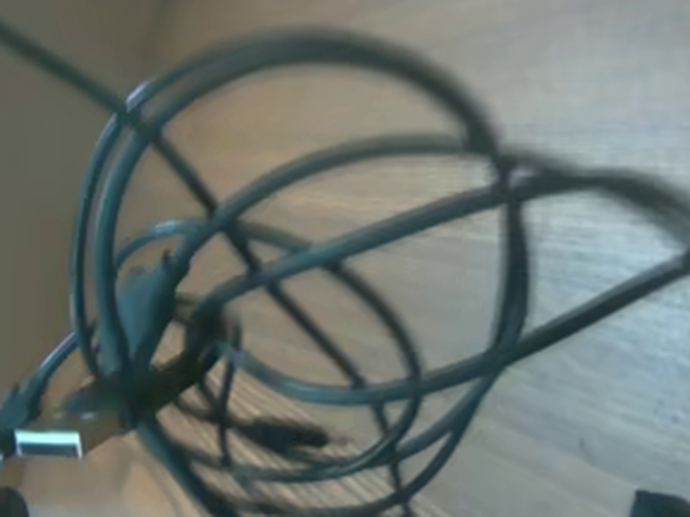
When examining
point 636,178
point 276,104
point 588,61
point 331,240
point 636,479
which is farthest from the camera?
point 276,104

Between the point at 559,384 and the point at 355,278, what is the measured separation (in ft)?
0.475

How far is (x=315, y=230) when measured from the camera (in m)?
0.502

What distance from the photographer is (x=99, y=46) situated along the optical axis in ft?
3.031

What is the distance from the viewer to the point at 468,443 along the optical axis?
34.6 centimetres

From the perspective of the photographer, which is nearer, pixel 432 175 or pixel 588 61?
pixel 588 61

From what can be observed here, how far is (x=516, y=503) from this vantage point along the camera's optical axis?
317mm

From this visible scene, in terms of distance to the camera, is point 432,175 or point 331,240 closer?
point 432,175

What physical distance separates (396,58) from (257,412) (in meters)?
0.241

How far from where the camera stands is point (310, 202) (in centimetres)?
51.8

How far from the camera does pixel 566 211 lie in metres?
0.332

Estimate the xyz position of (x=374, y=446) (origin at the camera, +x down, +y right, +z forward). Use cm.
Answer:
(9.1, 1.5, 38.0)

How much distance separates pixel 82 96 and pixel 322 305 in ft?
1.898

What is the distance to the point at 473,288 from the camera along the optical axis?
369 millimetres

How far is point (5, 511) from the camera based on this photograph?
0.286 ft

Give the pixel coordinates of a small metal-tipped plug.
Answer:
[49,443]

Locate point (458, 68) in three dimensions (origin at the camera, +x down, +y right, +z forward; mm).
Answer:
(-103, 62, 420)

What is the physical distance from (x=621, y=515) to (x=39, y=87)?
818 mm
